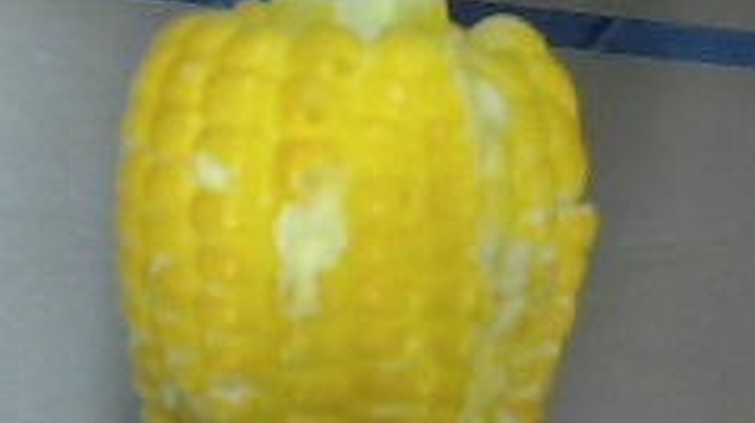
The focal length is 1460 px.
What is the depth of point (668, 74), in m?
0.409
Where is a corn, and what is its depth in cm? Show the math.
Position in the image: (352, 216)
Endpoints: (134, 366), (551, 366)
Span in pixels = 551 − 134 = 417 px
Real span ≈ 4.2 cm
Depth = focal length × real span / span in pixels = 1460 × 4.2 / 417 = 14.7 cm
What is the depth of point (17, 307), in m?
0.412
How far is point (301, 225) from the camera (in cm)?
13.6
